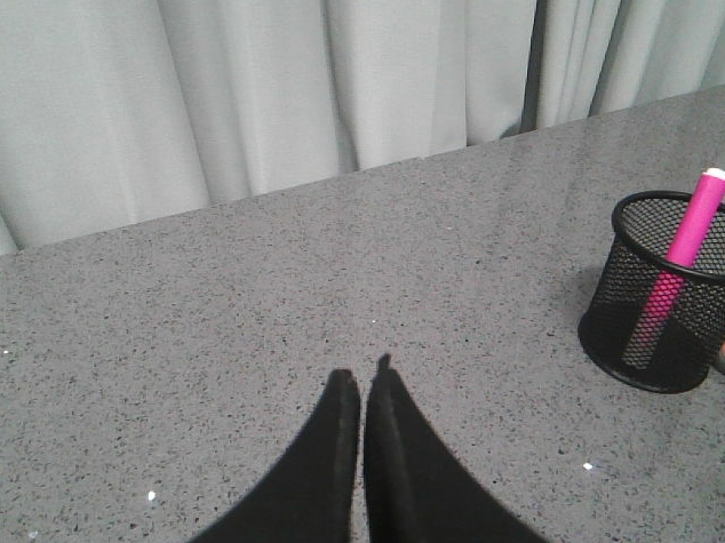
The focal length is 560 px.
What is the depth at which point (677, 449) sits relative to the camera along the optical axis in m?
0.323

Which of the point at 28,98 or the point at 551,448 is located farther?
the point at 28,98

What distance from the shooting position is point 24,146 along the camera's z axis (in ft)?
1.444

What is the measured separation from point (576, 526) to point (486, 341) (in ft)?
0.421

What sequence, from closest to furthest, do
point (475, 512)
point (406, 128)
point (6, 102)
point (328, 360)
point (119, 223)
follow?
point (475, 512) < point (328, 360) < point (6, 102) < point (119, 223) < point (406, 128)

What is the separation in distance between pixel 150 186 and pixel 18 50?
0.133 metres

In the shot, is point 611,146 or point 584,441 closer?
point 584,441

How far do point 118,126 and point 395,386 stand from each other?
16.03 inches

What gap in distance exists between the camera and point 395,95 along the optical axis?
538mm

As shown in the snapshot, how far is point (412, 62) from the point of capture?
518mm

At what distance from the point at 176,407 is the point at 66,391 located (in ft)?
0.235

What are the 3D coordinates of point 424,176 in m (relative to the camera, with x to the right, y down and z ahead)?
(0.062, -0.095, 0.558)

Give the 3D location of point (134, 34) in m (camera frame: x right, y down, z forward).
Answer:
(-0.163, -0.170, 0.402)

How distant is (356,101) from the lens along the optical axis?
0.538 meters

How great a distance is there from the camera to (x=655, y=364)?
0.349 meters

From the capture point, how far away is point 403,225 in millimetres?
494

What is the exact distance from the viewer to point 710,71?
0.746m

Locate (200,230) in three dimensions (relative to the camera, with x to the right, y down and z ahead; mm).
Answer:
(-139, -36, 486)

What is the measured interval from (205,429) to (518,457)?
18.0cm

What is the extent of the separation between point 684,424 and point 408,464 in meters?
0.321

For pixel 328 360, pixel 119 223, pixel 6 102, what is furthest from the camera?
pixel 119 223

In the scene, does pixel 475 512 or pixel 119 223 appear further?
pixel 119 223

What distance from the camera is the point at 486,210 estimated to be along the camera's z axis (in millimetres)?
511
